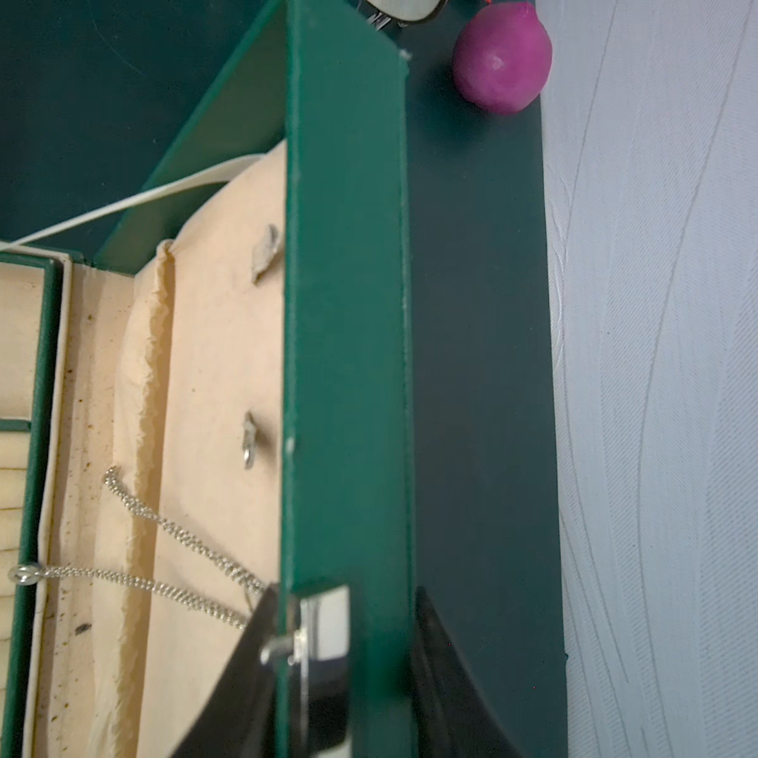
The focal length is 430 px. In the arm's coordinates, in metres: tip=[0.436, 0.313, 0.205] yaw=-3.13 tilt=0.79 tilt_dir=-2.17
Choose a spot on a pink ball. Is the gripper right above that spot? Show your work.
Pink ball: pixel (503, 48)
Going straight down, the gripper lands at: (341, 612)
Error right in the picture ≈ 0.214 m
Error up in the picture ≈ 0.334 m
Picture right, in the arm's axes = (cos(yaw), sin(yaw)) = (cos(-3.13), sin(-3.13)) = (-1.000, -0.012)
Picture up, in the arm's axes = (-sin(yaw), cos(yaw)) = (0.012, -1.000)
Move = error right × picture right + error up × picture up = 0.214 × (-1.000, -0.012) + 0.334 × (0.012, -1.000) = (-0.210, -0.337) m
New position = tip + move = (0.436, 0.313) + (-0.210, -0.337) = (0.226, -0.024) m
Length of the move = √((-0.210)² + (-0.337)²) = 0.397 m
Lined up (within 0.02 m)? 0.397 ≥ 0.02, so no
